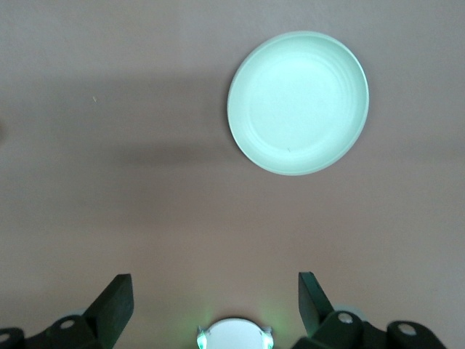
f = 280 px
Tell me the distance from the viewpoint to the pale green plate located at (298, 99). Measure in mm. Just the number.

460

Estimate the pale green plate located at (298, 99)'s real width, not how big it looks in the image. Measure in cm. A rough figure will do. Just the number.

22

